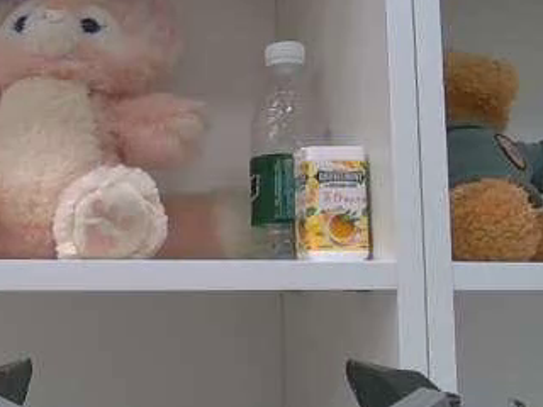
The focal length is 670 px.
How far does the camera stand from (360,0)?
0.49 meters

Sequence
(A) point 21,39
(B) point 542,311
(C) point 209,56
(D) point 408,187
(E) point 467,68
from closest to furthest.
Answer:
(D) point 408,187, (A) point 21,39, (E) point 467,68, (C) point 209,56, (B) point 542,311

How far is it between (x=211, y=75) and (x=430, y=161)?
0.932 feet

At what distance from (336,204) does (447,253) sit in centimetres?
7.5

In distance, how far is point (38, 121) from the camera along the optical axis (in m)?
0.48

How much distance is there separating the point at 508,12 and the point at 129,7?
422mm

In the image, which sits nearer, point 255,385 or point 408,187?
point 408,187

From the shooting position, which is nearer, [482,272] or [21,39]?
[482,272]

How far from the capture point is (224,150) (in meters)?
0.66

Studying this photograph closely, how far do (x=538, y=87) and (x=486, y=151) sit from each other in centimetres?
21.2

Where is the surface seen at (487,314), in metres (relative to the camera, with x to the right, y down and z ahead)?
(0.215, 0.113, 0.713)

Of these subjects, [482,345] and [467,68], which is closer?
[467,68]

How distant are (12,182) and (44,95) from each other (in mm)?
80

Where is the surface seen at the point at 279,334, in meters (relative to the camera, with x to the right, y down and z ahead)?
(0.006, 0.128, 0.652)

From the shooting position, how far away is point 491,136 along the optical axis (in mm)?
607

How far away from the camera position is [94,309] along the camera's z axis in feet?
1.98

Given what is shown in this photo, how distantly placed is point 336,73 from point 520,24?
0.33 metres

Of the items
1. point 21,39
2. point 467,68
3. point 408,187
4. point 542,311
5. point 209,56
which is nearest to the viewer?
point 408,187

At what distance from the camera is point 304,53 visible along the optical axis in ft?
1.81

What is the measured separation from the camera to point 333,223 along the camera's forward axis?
0.46m

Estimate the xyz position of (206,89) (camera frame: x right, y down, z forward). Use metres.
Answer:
(-0.065, -0.113, 0.658)

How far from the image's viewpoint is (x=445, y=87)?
0.62 metres

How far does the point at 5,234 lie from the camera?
0.46 meters
